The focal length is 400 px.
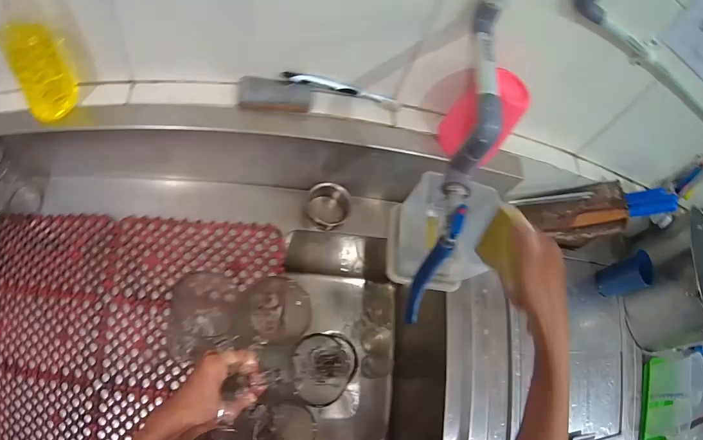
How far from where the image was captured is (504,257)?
0.408 meters

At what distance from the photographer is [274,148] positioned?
576mm

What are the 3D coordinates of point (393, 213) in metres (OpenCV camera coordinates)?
(0.073, -0.012, 0.691)

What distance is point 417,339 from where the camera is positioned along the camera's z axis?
82.1cm

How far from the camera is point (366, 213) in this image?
73.6 cm

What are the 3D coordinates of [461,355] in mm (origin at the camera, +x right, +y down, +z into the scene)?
(200, 225, 647)

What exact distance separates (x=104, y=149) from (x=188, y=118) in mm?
158

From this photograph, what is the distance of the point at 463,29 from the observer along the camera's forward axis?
1.503 feet

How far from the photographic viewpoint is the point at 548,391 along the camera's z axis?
333mm

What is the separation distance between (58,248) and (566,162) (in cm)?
92.3

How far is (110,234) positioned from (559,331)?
2.131ft

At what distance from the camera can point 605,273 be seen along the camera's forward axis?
2.581 ft

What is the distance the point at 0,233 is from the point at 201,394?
0.510 m

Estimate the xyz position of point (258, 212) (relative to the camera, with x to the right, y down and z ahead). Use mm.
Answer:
(-151, -12, 641)

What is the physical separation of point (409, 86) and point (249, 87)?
0.234 meters

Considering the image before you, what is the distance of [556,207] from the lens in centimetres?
74.7

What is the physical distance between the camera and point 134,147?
549 millimetres

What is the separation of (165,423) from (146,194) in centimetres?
38.4
